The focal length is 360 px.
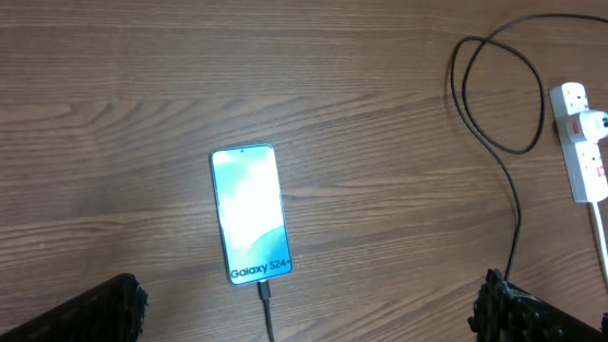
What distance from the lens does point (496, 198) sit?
545mm

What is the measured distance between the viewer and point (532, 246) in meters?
0.555

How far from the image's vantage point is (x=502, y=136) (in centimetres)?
56.5

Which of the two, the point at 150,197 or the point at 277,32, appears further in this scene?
the point at 277,32

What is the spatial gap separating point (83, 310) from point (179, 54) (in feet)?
1.336

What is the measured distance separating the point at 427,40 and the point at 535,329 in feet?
1.789

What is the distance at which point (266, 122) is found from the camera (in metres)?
0.450

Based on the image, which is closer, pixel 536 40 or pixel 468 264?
pixel 468 264

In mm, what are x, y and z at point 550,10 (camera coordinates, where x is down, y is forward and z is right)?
(-300, 639, 461)

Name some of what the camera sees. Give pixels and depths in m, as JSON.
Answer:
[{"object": "small red switches", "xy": [599, 171], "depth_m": 0.586}]

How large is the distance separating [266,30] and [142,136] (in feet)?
0.679

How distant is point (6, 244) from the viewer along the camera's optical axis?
1.171 feet

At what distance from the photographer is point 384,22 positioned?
1.718ft

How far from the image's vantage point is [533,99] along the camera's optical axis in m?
0.596

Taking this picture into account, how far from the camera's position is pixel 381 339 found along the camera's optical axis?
1.509 feet

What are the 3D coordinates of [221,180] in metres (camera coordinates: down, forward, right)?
(0.011, 0.417, -0.096)

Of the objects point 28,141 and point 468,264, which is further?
point 468,264

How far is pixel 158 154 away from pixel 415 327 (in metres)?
0.397
